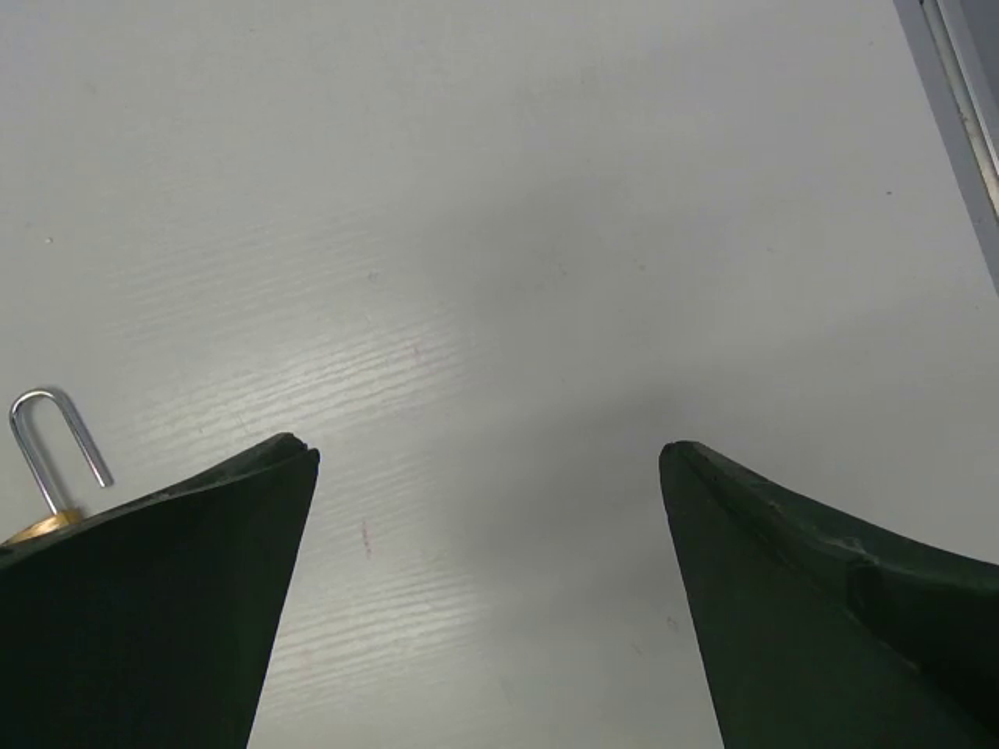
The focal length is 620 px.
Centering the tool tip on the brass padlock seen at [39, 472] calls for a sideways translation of 19.6 centimeters to the left.
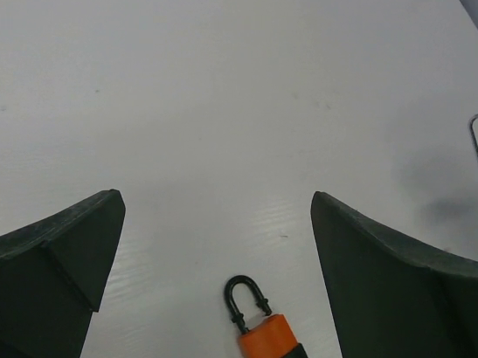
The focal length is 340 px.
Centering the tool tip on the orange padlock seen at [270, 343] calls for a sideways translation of 3.9 centimeters to the right.
